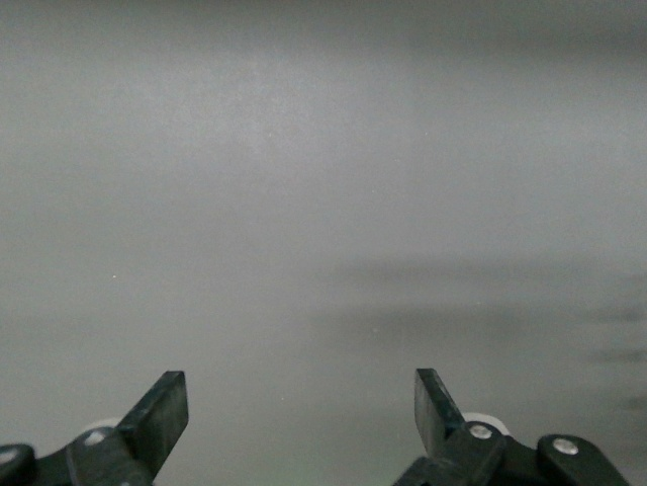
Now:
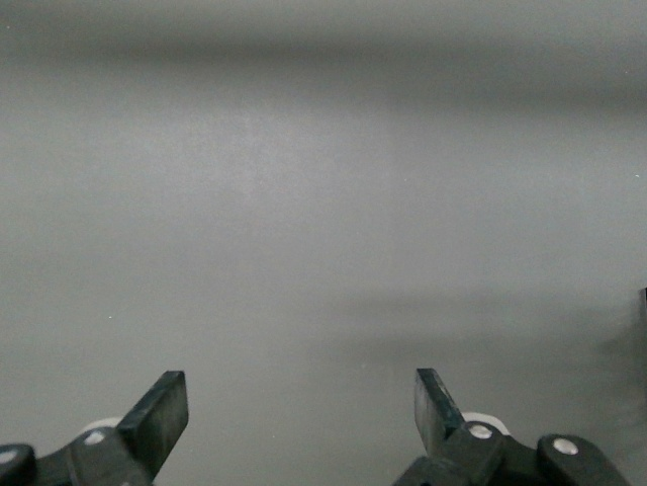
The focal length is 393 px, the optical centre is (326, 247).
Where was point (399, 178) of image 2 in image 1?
[420, 131]
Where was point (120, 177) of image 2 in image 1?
[120, 128]
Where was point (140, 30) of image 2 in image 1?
out of view
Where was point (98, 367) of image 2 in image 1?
[104, 326]
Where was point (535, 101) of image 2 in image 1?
[575, 45]
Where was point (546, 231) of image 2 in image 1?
[576, 191]
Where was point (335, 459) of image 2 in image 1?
[344, 422]
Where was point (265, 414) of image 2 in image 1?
[274, 377]
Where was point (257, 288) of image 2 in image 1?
[266, 248]
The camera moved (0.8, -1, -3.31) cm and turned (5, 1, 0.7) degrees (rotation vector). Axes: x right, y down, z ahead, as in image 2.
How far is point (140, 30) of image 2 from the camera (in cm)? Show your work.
In image 1: out of view, so can't triangulate
Estimated depth ~ 56.8 cm
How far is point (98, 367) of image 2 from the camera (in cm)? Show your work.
In image 1: (104, 326)
Lens distortion: small
Corrected for the turn = (104, 326) rotated by (-5, -1, -0.7) degrees = (91, 366)
Disparity in x = 91 - 98 = -7 px, too small to triangulate
Estimated depth ~ 61.8 cm
